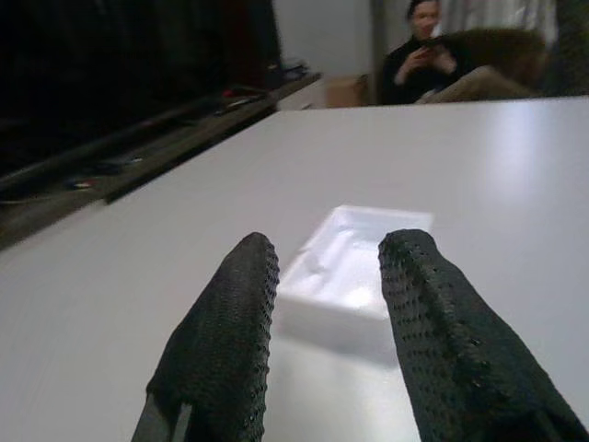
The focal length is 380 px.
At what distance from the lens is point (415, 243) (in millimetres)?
85

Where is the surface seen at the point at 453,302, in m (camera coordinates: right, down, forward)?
(0.028, 0.014, 0.066)

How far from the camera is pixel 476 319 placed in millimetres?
62

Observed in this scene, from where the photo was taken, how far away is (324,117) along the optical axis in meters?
0.916

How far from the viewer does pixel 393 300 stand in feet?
0.291

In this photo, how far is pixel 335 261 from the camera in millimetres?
366

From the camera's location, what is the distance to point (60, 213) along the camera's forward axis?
919mm

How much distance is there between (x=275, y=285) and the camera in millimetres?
92

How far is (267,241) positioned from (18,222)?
100.2 cm

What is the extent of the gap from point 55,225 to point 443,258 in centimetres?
104.3

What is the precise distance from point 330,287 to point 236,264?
263mm

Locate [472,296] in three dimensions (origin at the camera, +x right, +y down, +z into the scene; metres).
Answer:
(0.032, 0.014, 0.068)

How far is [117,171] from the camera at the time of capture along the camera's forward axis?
1.029m

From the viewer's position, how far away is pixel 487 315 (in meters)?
0.064

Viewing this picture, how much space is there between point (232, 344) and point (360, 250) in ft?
1.076

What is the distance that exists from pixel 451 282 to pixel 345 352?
22.0 cm

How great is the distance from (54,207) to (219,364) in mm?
1031

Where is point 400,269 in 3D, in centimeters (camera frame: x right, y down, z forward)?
(2.4, 1.1, 8.5)
